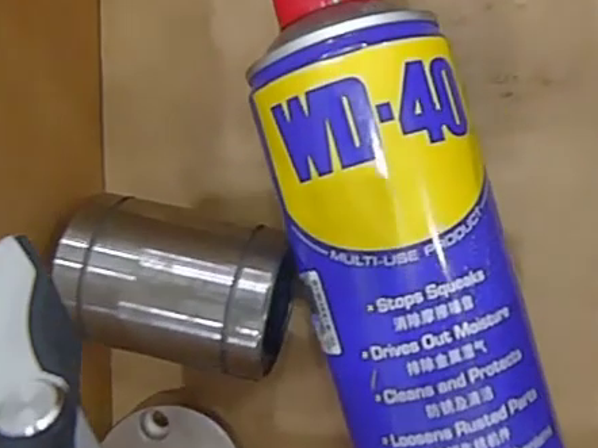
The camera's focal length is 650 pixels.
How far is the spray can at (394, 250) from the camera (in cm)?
18.8
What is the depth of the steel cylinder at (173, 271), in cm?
21.1
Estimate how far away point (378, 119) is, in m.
0.17
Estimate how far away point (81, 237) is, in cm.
20.8
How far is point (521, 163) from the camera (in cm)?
23.6
